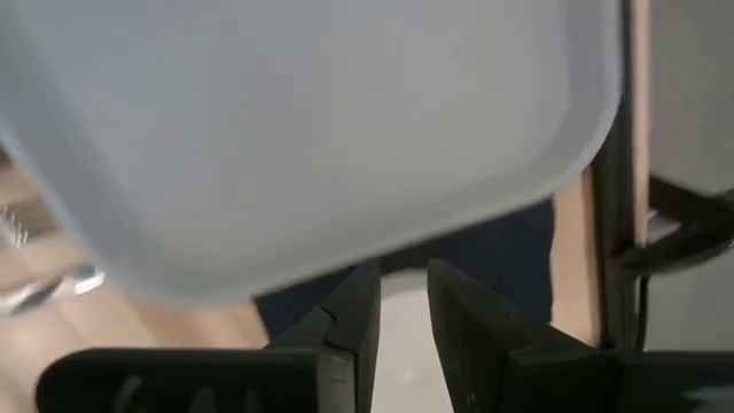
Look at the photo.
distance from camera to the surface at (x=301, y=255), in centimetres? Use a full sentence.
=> From the viewpoint of this photo, the surface at (x=301, y=255) is 25.8 cm away.
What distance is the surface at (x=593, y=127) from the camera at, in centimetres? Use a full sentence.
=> Along the camera's viewing axis, the surface at (x=593, y=127) is 24.1 cm out.
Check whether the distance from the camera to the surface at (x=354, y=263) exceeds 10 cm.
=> Yes.
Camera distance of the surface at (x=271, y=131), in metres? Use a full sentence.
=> Measured from the camera, the surface at (x=271, y=131) is 0.237 m away.
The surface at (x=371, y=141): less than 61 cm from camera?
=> Yes.
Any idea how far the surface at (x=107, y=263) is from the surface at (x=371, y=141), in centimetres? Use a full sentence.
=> Measured point to point, the surface at (x=107, y=263) and the surface at (x=371, y=141) are 18.6 cm apart.
